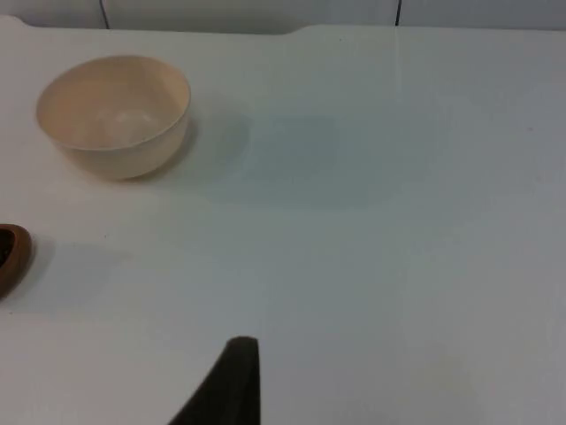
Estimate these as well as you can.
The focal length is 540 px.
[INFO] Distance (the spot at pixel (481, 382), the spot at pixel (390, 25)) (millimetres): 502
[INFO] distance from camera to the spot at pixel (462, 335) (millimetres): 423
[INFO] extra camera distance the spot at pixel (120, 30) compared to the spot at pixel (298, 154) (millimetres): 167
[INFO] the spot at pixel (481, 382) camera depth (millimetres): 398
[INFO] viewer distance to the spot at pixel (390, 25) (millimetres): 723
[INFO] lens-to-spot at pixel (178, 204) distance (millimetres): 521
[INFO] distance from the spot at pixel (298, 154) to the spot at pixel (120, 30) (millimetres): 343
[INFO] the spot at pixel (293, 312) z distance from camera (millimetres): 441
